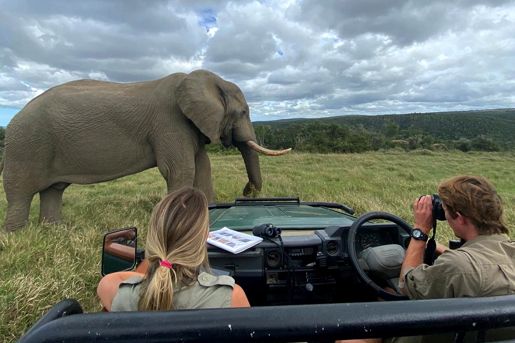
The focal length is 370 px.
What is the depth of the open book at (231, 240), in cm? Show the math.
Edge pixels: (209, 232), (255, 245)
Physical span: about 30.7 cm
Apparent span = sqrt((255 - 209)^2 + (245 - 232)^2) = 48 px
Depth = focal length * physical span / apparent span = 370 * 30.7 / 48 = 236.6 cm
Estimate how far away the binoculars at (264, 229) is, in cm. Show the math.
Edge pixels: (252, 230), (281, 230)
Physical span: about 18.7 cm
Apparent span = 281 - 252 = 29 px
Depth = focal length * physical span / apparent span = 370 * 18.7 / 29 = 238.6 cm
